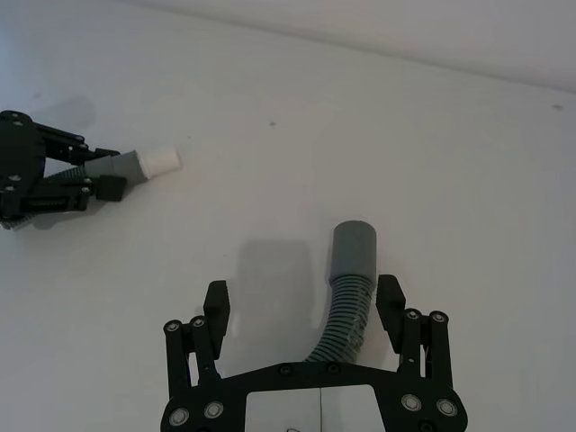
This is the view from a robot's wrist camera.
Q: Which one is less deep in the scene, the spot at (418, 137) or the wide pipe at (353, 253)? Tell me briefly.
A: The wide pipe at (353, 253).
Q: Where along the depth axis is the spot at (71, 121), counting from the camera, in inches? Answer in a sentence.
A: It's about 13.1 inches away.
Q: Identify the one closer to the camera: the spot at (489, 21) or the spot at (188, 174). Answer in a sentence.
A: The spot at (188, 174) is the nearer one.
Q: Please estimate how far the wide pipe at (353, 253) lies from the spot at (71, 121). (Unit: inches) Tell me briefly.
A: About 11.6 inches.
